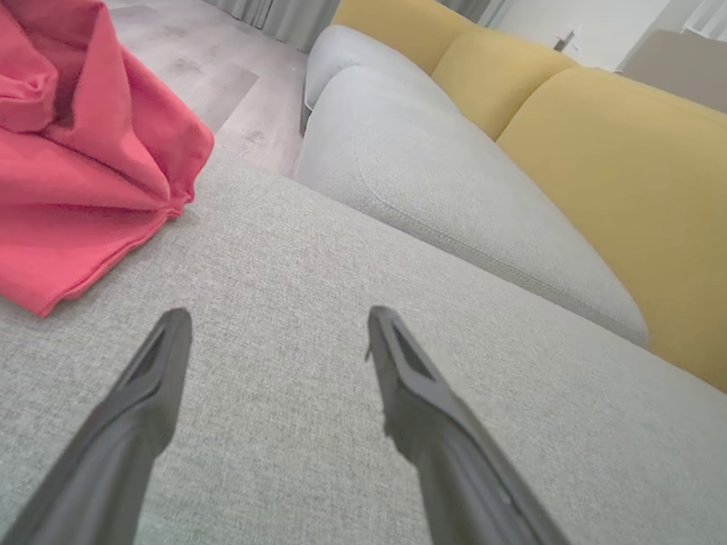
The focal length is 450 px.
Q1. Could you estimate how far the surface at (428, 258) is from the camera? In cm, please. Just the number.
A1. 40.5

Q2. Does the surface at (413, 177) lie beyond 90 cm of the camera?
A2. no

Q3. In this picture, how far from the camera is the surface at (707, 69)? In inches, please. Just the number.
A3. 56.8

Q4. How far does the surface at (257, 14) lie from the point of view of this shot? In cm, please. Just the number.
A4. 317.8

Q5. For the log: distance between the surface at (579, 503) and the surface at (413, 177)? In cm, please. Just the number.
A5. 51.0

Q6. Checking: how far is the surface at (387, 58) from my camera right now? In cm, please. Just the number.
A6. 186.3

